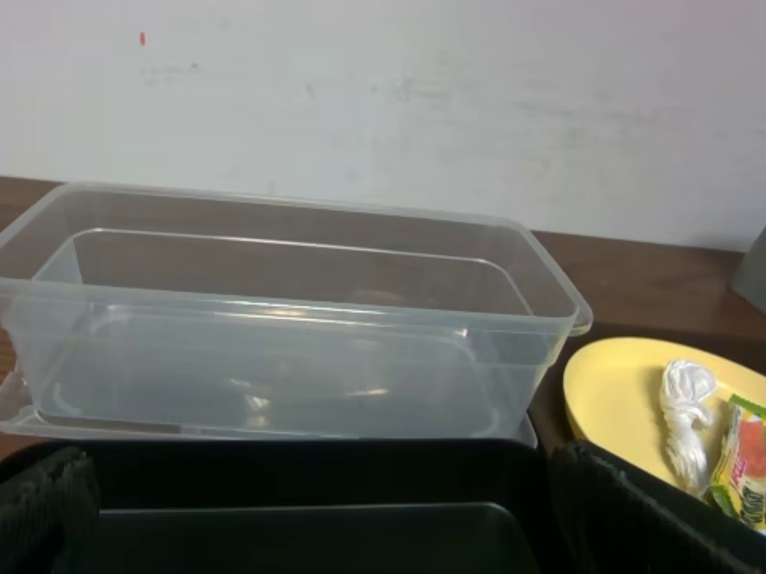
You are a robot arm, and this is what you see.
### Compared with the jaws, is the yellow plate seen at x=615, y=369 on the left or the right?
Right

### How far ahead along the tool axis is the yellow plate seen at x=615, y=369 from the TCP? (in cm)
25.2 centimetres

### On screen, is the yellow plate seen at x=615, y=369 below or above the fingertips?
Above

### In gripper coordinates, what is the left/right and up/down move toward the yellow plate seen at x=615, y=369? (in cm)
22.3 centimetres to the right, 15.3 centimetres down

